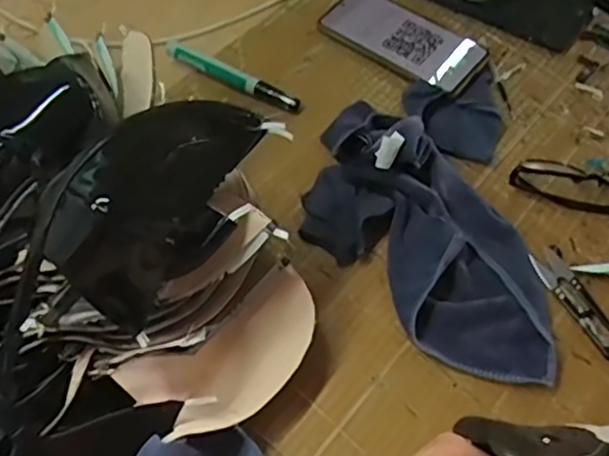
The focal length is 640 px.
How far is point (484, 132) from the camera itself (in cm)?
57.3

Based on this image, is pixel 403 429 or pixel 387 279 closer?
pixel 403 429

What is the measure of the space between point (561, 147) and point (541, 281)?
0.141 meters

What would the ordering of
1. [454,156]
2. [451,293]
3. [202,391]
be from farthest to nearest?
[454,156], [451,293], [202,391]

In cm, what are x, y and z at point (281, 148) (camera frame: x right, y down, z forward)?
(-2.1, -7.2, 57.3)

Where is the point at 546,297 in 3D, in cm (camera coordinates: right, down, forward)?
(19.1, 5.5, 49.7)

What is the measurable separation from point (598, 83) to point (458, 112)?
0.157 metres

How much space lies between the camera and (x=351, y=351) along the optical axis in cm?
47.5

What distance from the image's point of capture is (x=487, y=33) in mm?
644

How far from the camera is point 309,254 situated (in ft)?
1.691

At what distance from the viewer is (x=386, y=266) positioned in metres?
0.507

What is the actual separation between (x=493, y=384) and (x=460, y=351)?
3.3 centimetres

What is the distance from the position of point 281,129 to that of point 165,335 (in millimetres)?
157

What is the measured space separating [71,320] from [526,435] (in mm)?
264

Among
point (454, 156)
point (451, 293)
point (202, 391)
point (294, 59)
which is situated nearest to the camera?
point (202, 391)

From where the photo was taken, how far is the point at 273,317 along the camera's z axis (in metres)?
0.460

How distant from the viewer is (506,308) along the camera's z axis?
486mm

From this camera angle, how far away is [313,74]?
612 millimetres

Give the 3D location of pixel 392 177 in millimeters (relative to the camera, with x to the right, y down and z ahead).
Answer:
(73, -42, 522)

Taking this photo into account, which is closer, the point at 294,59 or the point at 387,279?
the point at 387,279

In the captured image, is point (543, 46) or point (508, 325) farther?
point (543, 46)

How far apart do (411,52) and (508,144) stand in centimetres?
13.2

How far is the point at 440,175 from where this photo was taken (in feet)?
1.725
